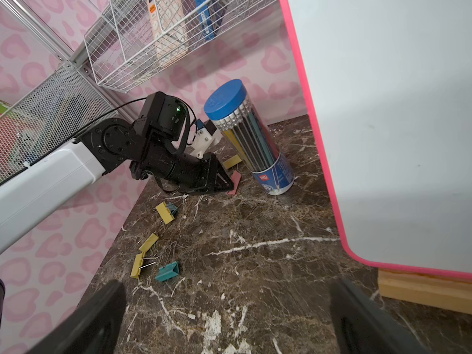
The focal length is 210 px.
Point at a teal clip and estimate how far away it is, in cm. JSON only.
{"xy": [169, 270], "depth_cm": 44.1}
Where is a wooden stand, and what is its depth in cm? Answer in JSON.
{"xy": [465, 299], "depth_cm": 17.0}
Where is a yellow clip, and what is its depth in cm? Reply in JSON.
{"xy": [165, 213], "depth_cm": 54.6}
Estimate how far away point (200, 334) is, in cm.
34.1
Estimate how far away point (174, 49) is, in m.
0.366
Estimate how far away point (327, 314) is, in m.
0.263
